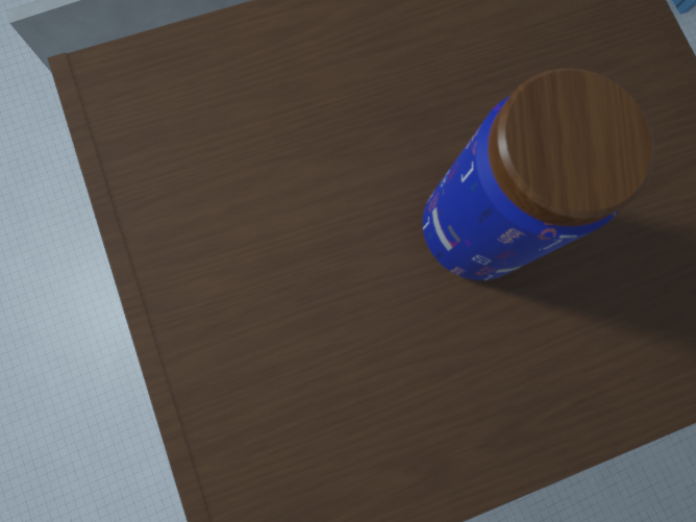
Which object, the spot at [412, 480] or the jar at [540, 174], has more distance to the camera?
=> the spot at [412, 480]
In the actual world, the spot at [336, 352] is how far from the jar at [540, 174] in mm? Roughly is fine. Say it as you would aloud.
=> one hundred fifty-one millimetres
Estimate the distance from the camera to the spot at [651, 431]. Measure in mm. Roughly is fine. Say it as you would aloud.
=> three hundred five millimetres
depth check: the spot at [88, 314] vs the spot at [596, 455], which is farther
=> the spot at [88, 314]
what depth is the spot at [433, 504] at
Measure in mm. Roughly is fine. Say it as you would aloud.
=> two hundred eighty-eight millimetres
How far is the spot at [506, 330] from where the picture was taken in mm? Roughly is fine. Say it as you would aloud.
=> three hundred nine millimetres
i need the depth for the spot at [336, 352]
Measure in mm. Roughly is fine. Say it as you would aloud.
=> three hundred millimetres
